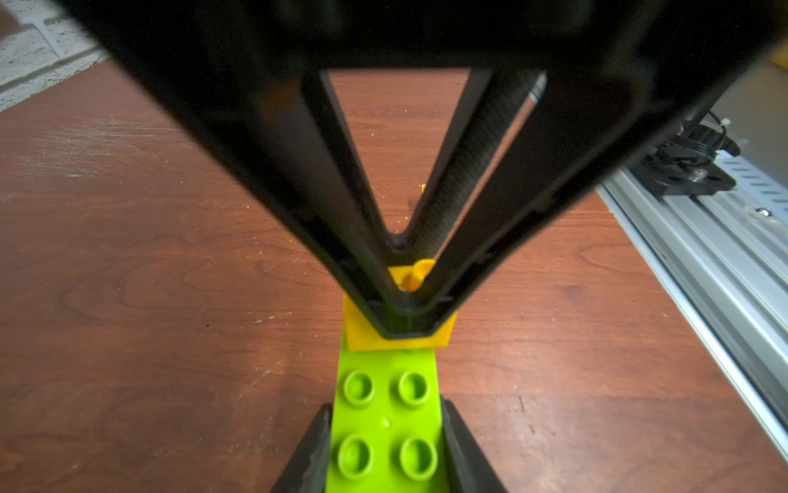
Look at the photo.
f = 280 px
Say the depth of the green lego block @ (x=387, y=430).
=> 0.085 metres from the camera.
